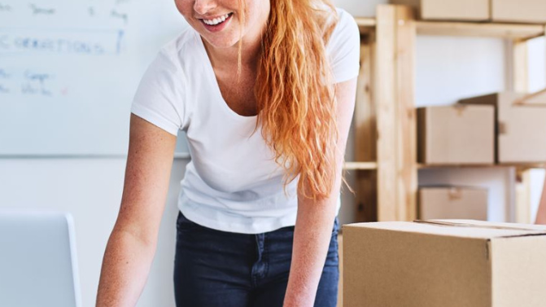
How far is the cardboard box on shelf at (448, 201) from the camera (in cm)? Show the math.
Opposite edges: (418, 202), (488, 203)
True span: about 24.0 cm
Span in pixels = sqrt((488 - 418)^2 + (203 - 202)^2) = 70 px
Focal length: about 760 px
Distance = focal length * true span / span in pixels = 760 * 24.0 / 70 = 260.6 cm
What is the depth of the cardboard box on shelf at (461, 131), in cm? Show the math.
Opposite edges: (417, 135), (495, 135)
True span: about 26.4 cm
Span in pixels = 495 - 417 = 78 px
Distance = focal length * true span / span in pixels = 760 * 26.4 / 78 = 257.2 cm
